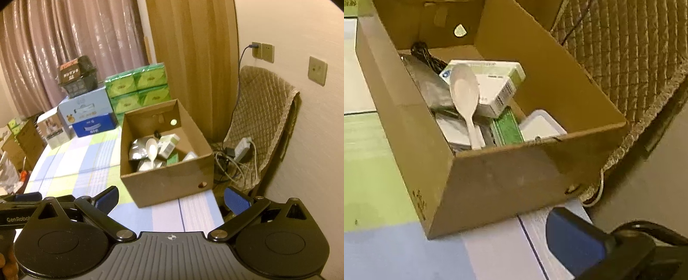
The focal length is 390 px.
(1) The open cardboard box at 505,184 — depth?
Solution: Maybe 37.3 cm.
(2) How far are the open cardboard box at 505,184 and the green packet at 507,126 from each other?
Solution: I'd say 10.9 cm.
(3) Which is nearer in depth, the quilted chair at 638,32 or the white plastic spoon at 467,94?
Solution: The white plastic spoon.
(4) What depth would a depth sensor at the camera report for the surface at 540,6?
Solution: The depth is 112.3 cm.
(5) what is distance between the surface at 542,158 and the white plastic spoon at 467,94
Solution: The distance is about 12.7 cm.
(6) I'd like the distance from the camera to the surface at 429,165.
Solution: 34.7 cm, roughly.
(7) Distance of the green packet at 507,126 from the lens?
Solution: Roughly 46.4 cm.
